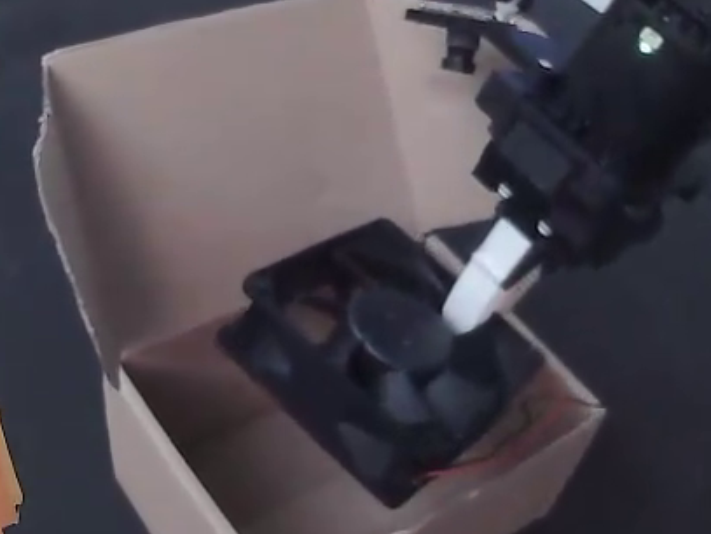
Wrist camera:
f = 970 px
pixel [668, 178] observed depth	0.300 m
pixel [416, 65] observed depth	0.438 m
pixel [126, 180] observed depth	0.386 m
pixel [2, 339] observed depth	0.488 m
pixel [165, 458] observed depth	0.349 m
